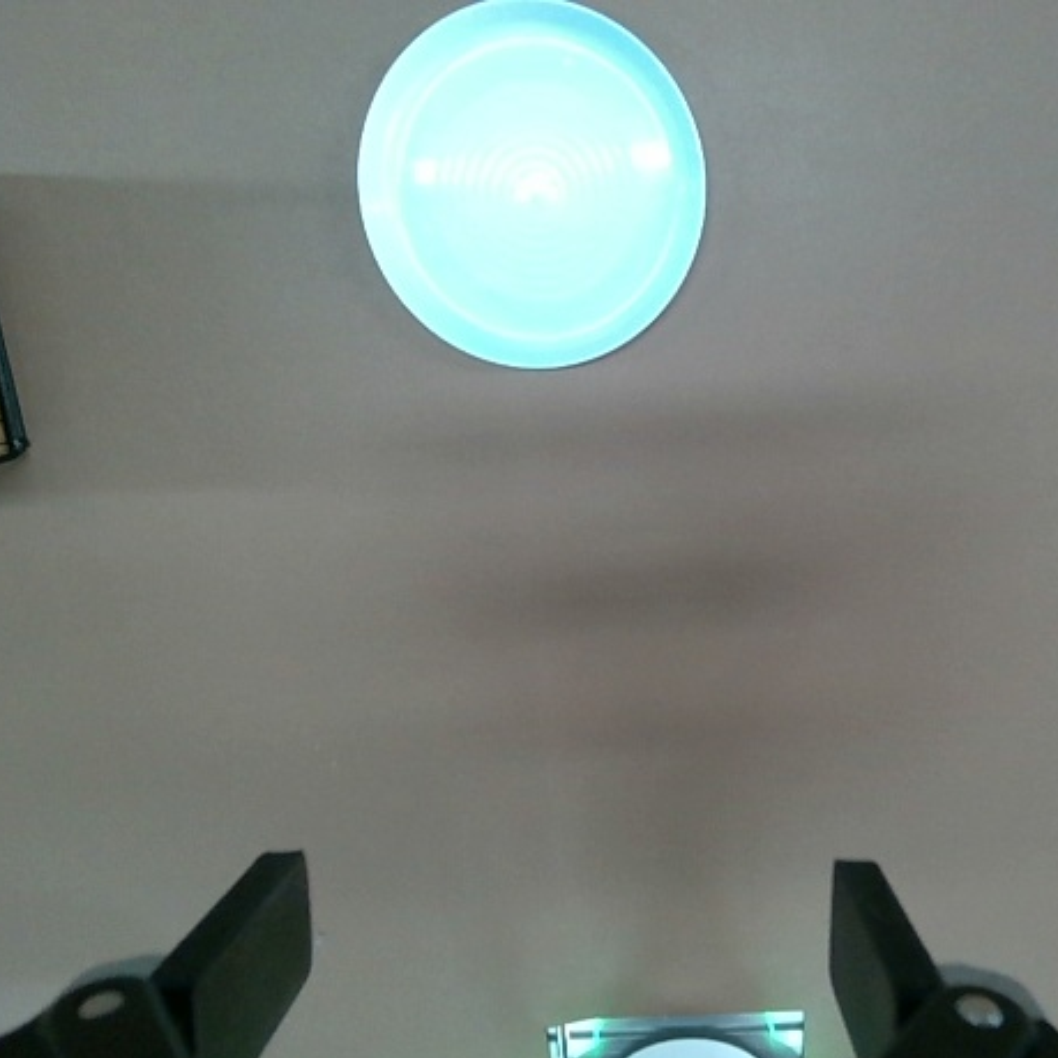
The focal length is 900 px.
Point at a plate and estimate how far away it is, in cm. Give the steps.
Pixel: (531, 150)
Edges: (358, 184), (704, 184)
Size in the image = 704 - 358 = 346 px
Actual size ≈ 18.7 cm
Depth = focal length · actual size / size in the image = 900 · 18.7 / 346 = 48.6 cm
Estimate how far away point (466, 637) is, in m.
0.57
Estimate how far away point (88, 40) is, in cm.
46.6
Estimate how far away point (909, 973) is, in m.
0.12
